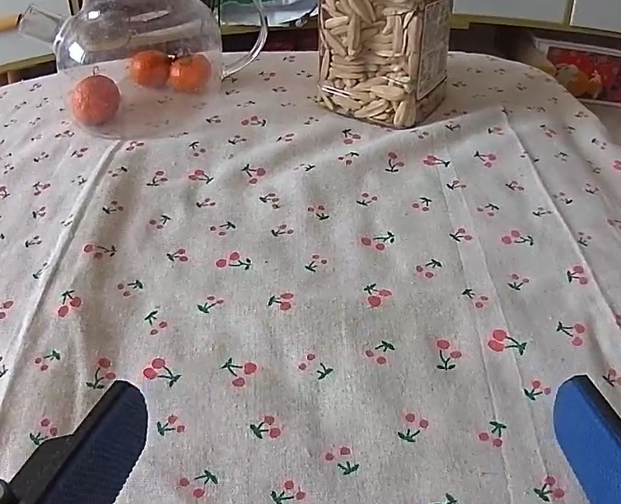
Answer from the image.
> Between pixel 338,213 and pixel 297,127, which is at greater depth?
pixel 297,127
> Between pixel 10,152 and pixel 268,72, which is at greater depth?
pixel 268,72
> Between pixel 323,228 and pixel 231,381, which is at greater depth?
pixel 323,228
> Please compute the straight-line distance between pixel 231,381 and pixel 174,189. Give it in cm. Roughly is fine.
15
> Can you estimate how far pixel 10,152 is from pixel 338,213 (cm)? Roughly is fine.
29
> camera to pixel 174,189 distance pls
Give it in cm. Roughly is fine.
32
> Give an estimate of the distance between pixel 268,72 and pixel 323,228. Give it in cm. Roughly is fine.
22
